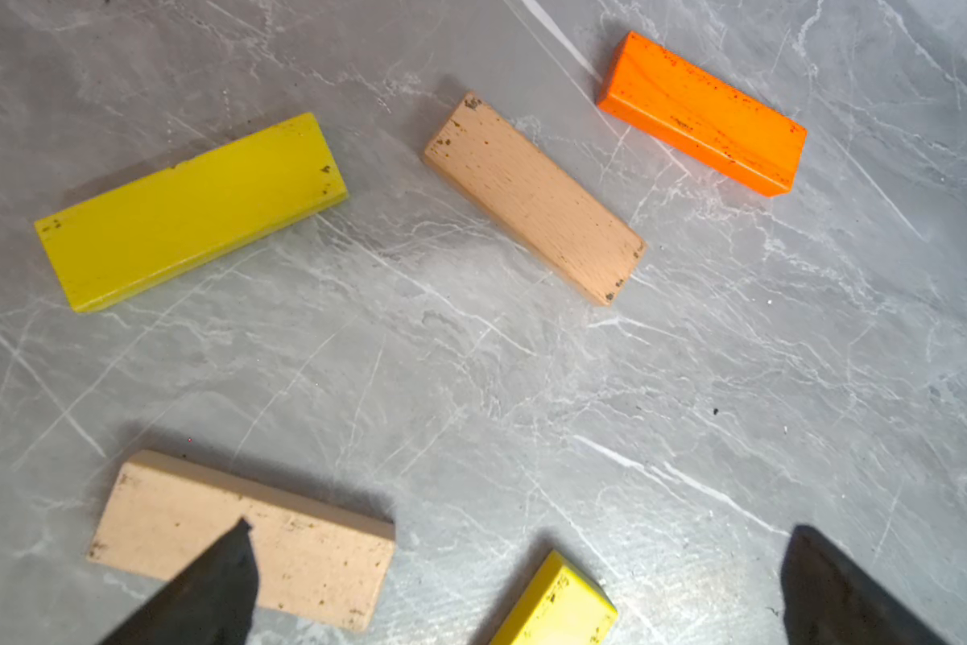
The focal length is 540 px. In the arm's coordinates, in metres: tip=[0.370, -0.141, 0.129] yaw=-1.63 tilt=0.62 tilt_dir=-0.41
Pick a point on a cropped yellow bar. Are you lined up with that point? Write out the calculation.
Cropped yellow bar: at (211, 204)
Spot straight below the gripper: (453, 427)
Offset right in the picture ~ -0.081 m
Offset up in the picture ~ 0.073 m
Picture right, in the arm's axes = (cos(yaw), sin(yaw)) = (cos(-1.63), sin(-1.63)) = (-0.059, -0.998)
Picture up, in the arm's axes = (-sin(yaw), cos(yaw)) = (0.998, -0.059)
Move = offset right * picture right + offset up * picture up = -0.081 * (-0.059, -0.998) + 0.073 * (0.998, -0.059) = (0.078, 0.077) m
Target = tip + move = (0.370, -0.141) + (0.078, 0.077) = (0.448, -0.064) m
Distance to move = sqrt(0.078**2 + 0.077**2) = 0.110 m
Lined up (within 0.02 m)? 0.110 >= 0.02, so no
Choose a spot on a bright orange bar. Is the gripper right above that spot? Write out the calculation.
Bright orange bar: at (662, 93)
Spot straight below the gripper: (453, 427)
Offset right in the picture ~ 0.081 m
Offset up in the picture ~ 0.123 m
Picture right, in the arm's axes = (cos(yaw), sin(yaw)) = (cos(-1.63), sin(-1.63)) = (-0.059, -0.998)
Picture up, in the arm's axes = (-sin(yaw), cos(yaw)) = (0.998, -0.059)
Move = offset right * picture right + offset up * picture up = 0.081 * (-0.059, -0.998) + 0.123 * (0.998, -0.059) = (0.118, -0.088) m
Target = tip + move = (0.370, -0.141) + (0.118, -0.088) = (0.488, -0.229) m
Distance to move = sqrt(0.118**2 + (-0.088)**2) = 0.147 m
Lined up (within 0.02 m)? 0.147 >= 0.02, so no
